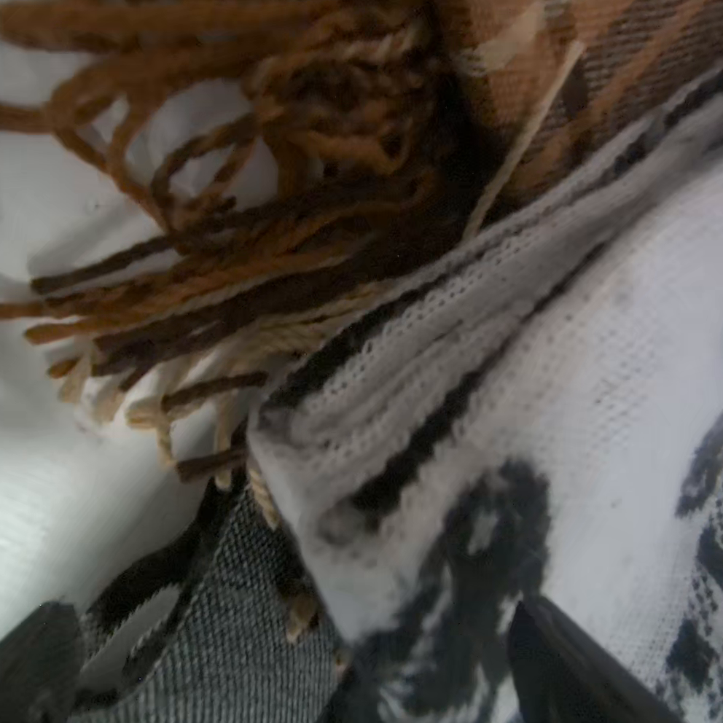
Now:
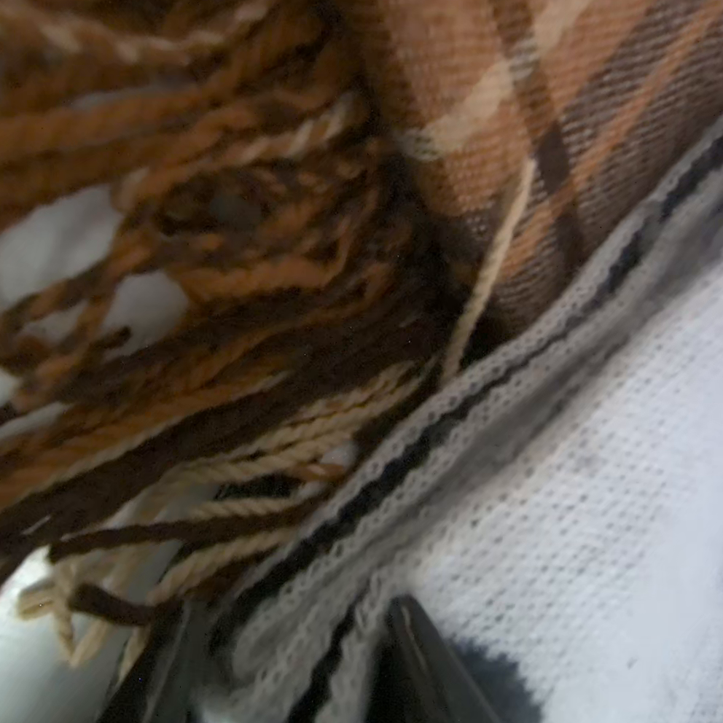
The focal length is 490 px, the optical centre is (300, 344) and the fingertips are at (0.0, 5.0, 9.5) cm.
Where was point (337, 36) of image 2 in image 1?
out of view
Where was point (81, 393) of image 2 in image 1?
[203, 238]
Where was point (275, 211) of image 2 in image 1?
[362, 102]
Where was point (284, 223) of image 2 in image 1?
[368, 111]
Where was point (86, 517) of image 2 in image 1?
[196, 343]
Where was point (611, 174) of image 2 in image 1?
[623, 112]
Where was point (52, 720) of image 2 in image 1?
[151, 530]
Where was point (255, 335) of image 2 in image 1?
[331, 213]
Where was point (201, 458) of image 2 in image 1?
[280, 314]
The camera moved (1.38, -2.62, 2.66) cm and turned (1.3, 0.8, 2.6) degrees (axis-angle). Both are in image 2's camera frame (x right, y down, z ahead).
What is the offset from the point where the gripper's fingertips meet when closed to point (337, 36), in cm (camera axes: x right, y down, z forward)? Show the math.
Match in image 1: out of view, so can't triangulate
Estimated depth ≈ 8.2 cm
Right of the camera ≈ 0.6 cm
Down from the camera ≈ -4.8 cm
From the fingertips = (right, down, depth) - fingertips = (0.6, -4.8, 8.2) - (0.0, 5.0, 9.5) = (0.6, -9.8, -1.3) cm
Between the fingers? no
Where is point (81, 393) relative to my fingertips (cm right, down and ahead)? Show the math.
Match in image 1: (203, 238)
Lens distortion: small, but non-square pixels can throw off triangulation
Estimated depth ≈ 8.4 cm
Right of the camera = (x - centre x) * depth / focal length = (81 - 300) * 8.4 / 490 = -3.8 cm
Down from the camera = (y - centre y) * depth / focal length = (393 - 344) * 8.4 / 490 = 0.8 cm
From the fingertips = (right, down, depth) - fingertips = (-3.8, 0.8, 8.4) - (0.0, 5.0, 9.5) = (-3.8, -4.2, -1.1) cm
Between the fingers? no
